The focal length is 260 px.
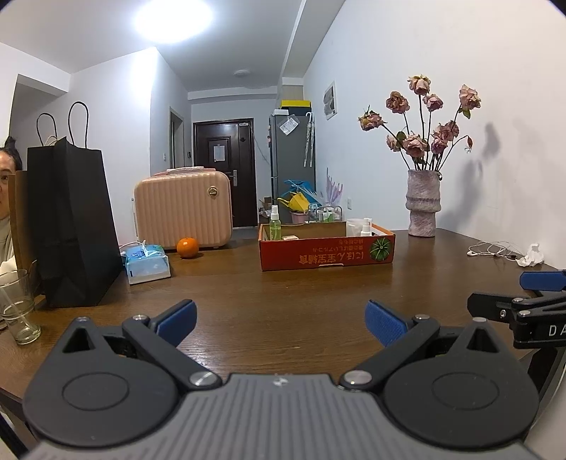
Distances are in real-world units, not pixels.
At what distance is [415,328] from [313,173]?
3.409m

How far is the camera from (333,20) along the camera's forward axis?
1911 millimetres

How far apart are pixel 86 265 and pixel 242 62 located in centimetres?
387.9

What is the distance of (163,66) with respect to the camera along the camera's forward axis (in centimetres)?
274.0

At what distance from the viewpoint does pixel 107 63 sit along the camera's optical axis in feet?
7.416

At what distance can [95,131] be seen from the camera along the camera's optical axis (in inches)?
96.04

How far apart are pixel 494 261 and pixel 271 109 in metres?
4.943

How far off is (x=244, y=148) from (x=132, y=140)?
8.534ft

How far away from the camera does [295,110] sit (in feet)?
10.722

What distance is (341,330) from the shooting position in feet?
1.147

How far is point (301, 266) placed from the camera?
1.978ft

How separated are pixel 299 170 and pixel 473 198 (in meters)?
2.678

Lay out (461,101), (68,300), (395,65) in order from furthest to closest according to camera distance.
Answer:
(395,65)
(461,101)
(68,300)

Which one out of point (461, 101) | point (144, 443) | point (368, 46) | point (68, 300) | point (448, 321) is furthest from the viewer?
point (368, 46)

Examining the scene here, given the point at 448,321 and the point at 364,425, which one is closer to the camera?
the point at 364,425

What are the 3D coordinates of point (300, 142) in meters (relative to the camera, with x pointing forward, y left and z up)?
(3.264, -0.240, 1.215)

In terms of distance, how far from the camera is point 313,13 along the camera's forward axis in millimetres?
1831

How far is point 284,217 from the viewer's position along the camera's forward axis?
3.464m

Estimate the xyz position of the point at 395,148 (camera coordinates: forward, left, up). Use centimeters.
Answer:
(87.6, -42.2, 32.6)

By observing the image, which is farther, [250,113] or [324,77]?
[250,113]

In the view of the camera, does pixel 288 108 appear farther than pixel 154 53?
Yes

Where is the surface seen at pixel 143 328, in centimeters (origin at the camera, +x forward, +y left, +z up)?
(8.2, 5.0, -3.3)

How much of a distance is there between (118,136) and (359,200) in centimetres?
272.2
